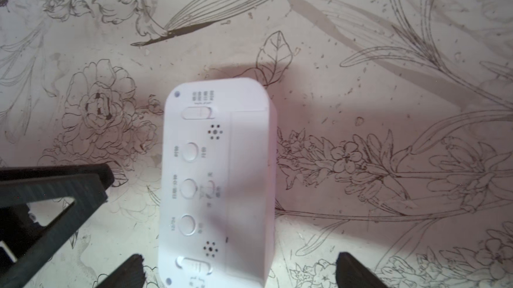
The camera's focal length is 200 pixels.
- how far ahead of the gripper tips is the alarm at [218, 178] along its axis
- approximately 46 mm
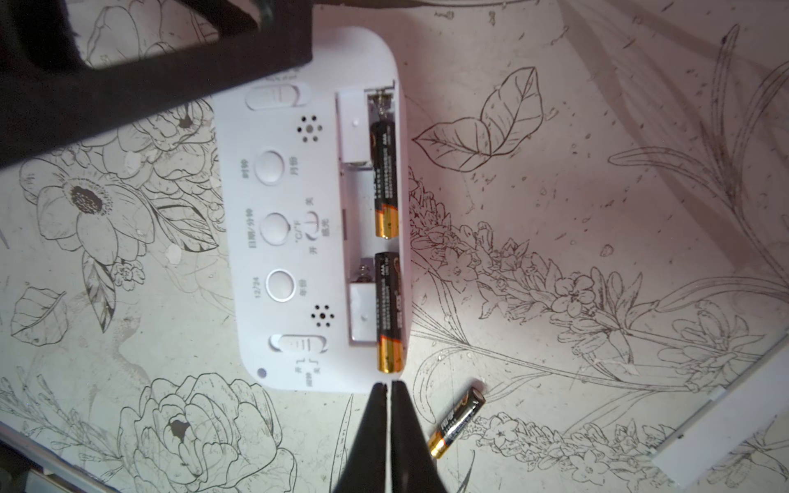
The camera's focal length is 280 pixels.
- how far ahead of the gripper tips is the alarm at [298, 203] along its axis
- approximately 42 mm
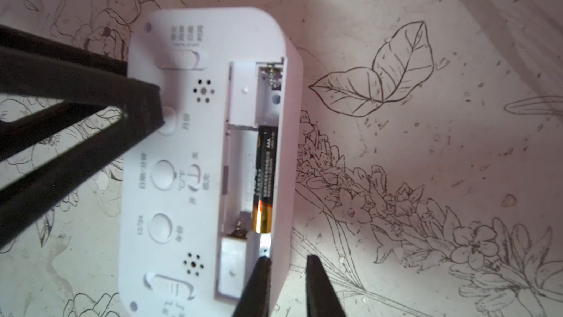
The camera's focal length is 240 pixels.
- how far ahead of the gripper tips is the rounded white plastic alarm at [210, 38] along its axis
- approximately 43 mm
